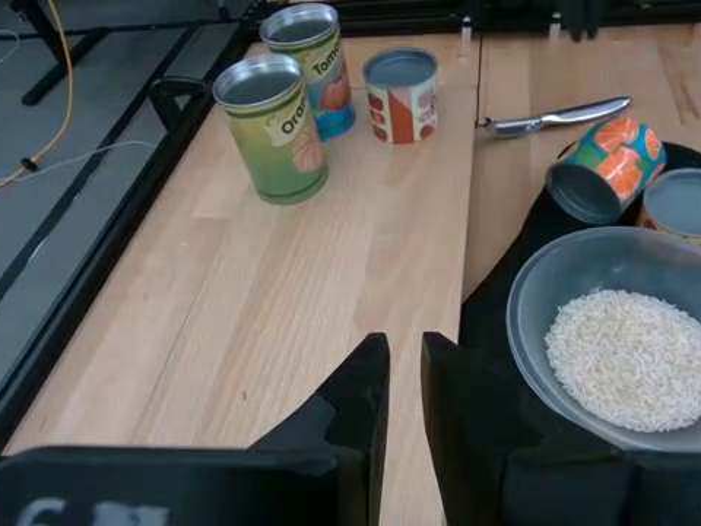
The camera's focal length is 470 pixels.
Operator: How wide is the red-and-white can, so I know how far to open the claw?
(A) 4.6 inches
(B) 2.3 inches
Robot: B
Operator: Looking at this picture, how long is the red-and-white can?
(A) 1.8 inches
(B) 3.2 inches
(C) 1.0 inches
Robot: B
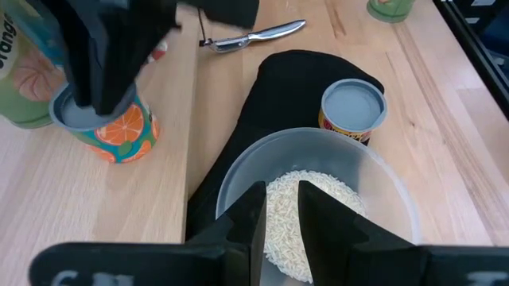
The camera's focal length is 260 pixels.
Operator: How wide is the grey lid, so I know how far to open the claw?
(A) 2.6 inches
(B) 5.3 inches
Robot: A
